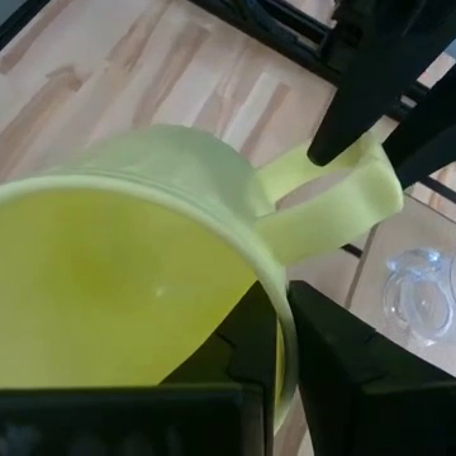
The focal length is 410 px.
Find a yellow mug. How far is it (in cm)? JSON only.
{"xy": [82, 272], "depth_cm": 15.0}
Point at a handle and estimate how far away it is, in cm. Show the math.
Location: (305, 229)
Opposite edges: (256, 227), (389, 161)
Size in the image = √((389 - 256)² + (227 - 161)²) = 148 px
Physical size ≈ 3.7 cm
Distance = focal length · physical size / size in the image = 410 · 3.7 / 148 = 10.2 cm
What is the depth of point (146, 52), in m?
0.528
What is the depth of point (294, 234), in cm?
10.5
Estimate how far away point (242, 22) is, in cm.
57.1
